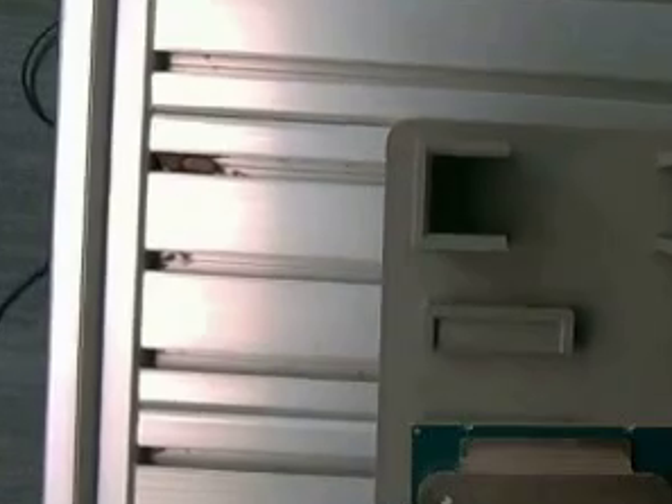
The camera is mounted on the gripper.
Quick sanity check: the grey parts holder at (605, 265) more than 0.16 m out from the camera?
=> Yep
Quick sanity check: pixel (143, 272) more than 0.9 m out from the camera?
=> Nope
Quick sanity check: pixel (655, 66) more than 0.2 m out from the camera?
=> Yep
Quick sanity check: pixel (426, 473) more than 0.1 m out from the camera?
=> Yep
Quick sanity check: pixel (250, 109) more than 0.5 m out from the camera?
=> Nope
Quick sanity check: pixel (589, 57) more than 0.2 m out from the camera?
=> Yep
